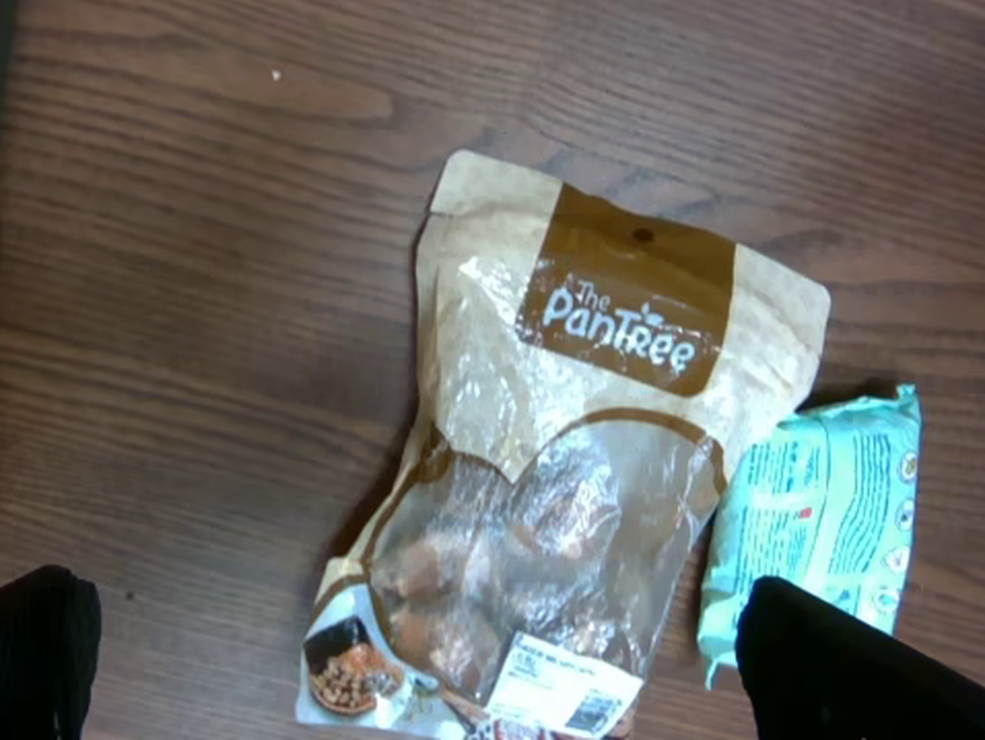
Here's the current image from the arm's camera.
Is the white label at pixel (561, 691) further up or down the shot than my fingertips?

down

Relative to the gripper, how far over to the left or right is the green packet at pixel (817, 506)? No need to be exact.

16 cm right

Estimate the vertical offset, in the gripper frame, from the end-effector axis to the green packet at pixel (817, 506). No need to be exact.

9 cm down

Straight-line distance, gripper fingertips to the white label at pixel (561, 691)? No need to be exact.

approximately 19 cm

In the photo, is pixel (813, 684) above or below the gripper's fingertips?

below

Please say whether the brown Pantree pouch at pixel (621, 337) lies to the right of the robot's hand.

yep

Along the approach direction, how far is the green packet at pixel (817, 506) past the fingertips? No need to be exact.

approximately 14 cm

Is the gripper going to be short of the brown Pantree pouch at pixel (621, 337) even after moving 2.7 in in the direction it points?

yep

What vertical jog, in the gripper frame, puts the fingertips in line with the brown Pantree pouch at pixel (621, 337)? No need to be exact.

2 cm down

